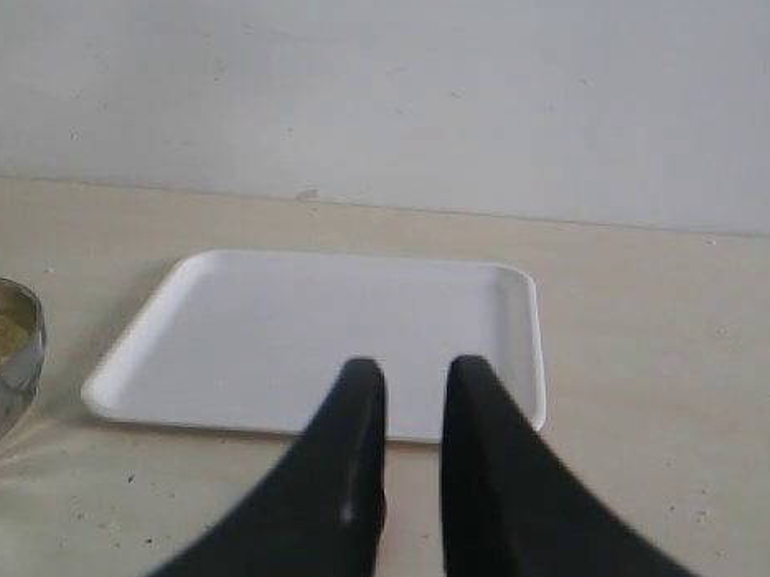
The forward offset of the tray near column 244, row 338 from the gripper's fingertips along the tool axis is 360 mm.
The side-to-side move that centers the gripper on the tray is 110 mm to the left.
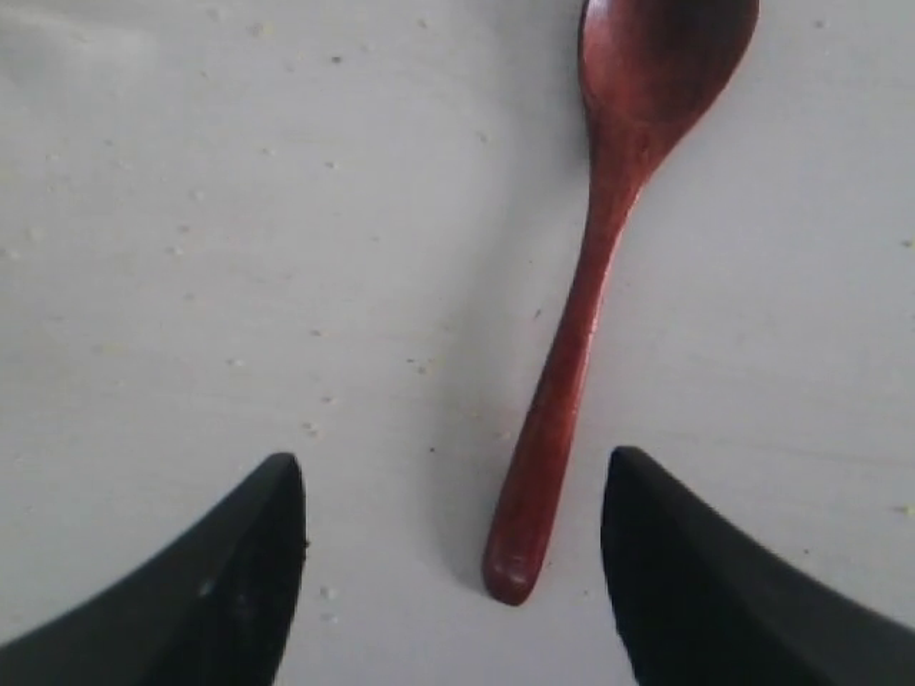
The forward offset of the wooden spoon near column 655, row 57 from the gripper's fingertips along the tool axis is 83 mm.
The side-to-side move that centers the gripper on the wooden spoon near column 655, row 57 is 51 mm to the right.
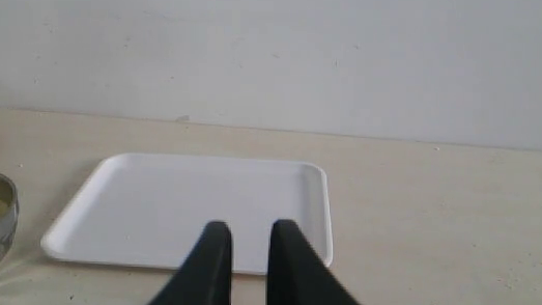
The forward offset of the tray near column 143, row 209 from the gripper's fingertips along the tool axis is 360 mm.
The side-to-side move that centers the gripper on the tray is 110 mm to the left.
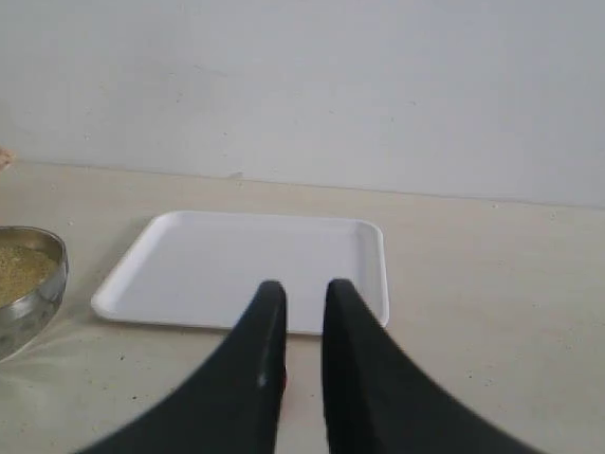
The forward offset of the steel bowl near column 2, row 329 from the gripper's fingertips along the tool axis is 210 mm.
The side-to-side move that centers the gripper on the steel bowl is 213 mm to the left.
